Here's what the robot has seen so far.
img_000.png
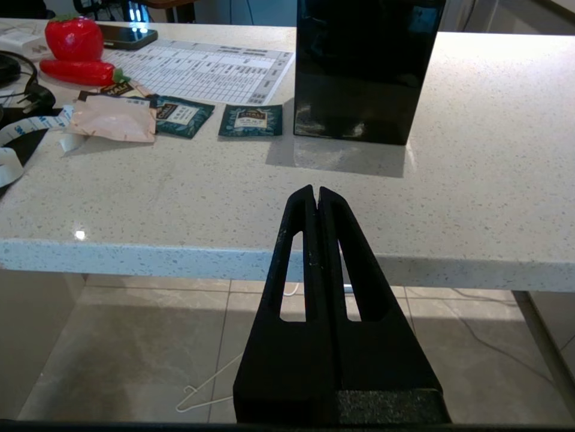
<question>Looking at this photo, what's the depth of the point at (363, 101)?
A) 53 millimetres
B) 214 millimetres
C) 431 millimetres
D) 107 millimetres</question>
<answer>C) 431 millimetres</answer>
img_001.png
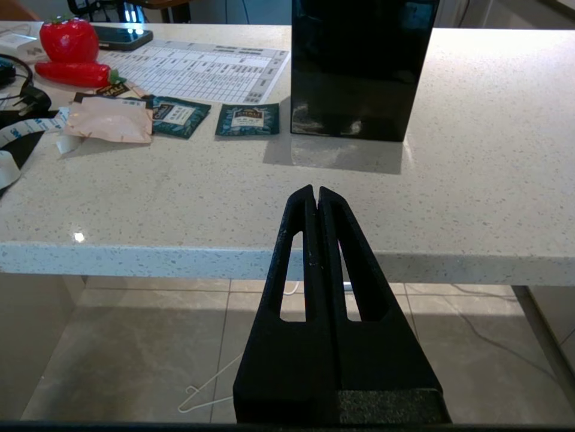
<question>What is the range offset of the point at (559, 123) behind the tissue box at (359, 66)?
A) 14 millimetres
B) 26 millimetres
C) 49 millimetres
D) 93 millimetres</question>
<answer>D) 93 millimetres</answer>
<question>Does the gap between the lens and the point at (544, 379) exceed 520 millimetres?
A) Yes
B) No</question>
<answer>A) Yes</answer>
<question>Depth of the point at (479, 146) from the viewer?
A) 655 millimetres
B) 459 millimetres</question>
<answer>B) 459 millimetres</answer>
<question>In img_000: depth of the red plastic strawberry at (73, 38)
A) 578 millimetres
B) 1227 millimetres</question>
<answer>A) 578 millimetres</answer>
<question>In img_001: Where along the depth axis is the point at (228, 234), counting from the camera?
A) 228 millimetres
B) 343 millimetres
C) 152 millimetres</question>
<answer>B) 343 millimetres</answer>
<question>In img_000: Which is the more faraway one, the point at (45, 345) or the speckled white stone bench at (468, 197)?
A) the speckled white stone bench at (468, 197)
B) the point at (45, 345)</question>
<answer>B) the point at (45, 345)</answer>
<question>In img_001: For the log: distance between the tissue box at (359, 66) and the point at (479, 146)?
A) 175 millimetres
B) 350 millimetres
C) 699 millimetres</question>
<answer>A) 175 millimetres</answer>
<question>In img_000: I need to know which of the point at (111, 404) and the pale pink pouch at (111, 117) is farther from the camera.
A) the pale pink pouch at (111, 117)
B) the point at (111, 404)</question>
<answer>B) the point at (111, 404)</answer>
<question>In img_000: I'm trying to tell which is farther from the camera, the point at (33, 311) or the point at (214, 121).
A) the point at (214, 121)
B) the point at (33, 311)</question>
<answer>B) the point at (33, 311)</answer>
